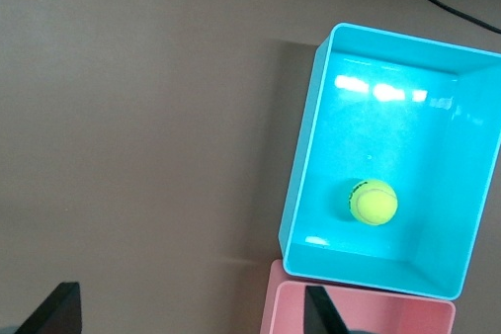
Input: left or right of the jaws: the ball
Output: right
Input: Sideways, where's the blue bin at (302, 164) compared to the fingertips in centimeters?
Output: right 11.8 cm
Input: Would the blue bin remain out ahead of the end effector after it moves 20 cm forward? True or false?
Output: true
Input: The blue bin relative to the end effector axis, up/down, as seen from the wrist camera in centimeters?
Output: up 1.0 cm
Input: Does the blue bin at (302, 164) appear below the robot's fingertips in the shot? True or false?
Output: false
